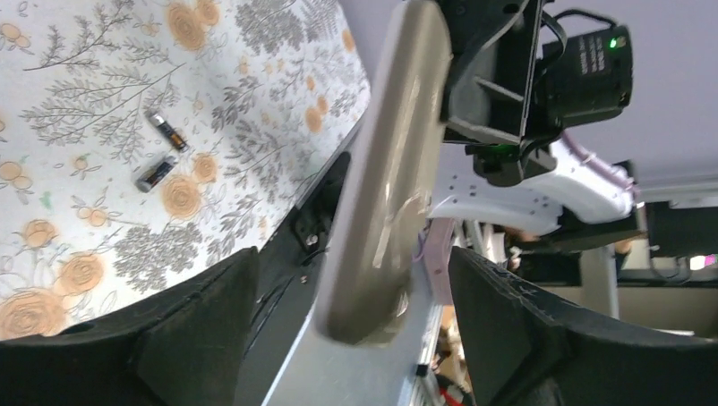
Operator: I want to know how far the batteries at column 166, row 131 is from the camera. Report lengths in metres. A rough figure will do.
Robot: Roughly 0.35 metres from the viewpoint.
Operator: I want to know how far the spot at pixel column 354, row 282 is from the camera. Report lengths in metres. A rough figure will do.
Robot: Roughly 0.11 metres from the viewpoint.
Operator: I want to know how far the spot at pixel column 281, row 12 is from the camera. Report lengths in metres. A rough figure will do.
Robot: Roughly 0.53 metres from the viewpoint.
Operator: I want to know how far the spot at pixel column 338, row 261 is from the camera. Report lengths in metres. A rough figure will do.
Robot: Roughly 0.12 metres from the viewpoint.
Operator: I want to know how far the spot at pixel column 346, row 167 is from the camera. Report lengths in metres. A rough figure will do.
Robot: Roughly 0.62 metres from the viewpoint.
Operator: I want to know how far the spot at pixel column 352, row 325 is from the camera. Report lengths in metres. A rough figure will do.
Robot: Roughly 0.11 metres from the viewpoint.
